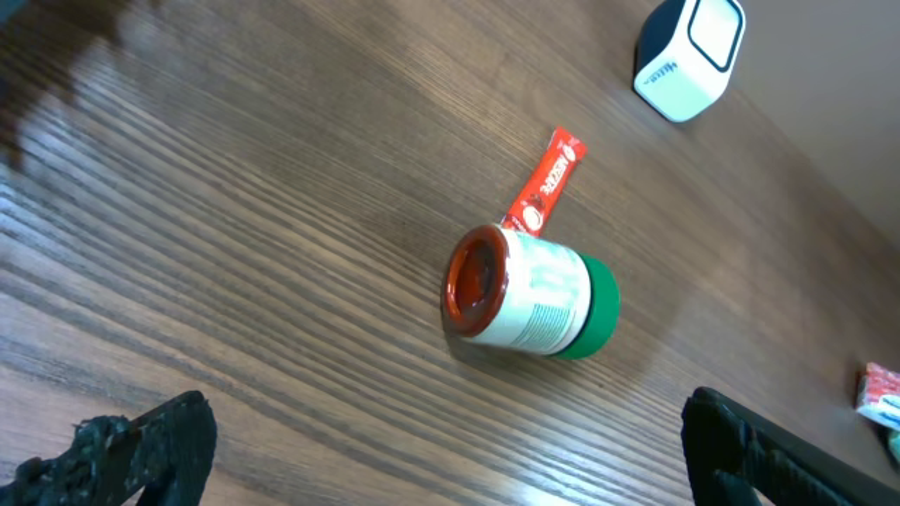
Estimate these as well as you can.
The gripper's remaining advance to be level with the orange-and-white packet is 23.1cm.
